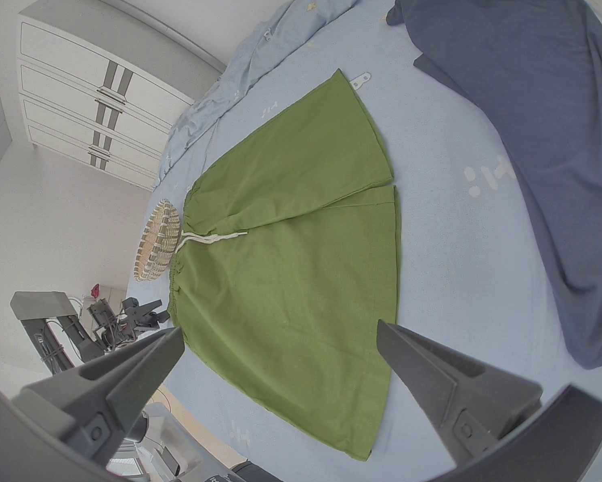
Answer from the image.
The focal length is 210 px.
* **depth to pixel <186, 171>:** 74 centimeters
* **pixel <281, 117> / pixel <186, 171> distance:** 56 centimeters
* **depth diff pixel <121, 295> - pixel <263, 267>:** 205 centimeters
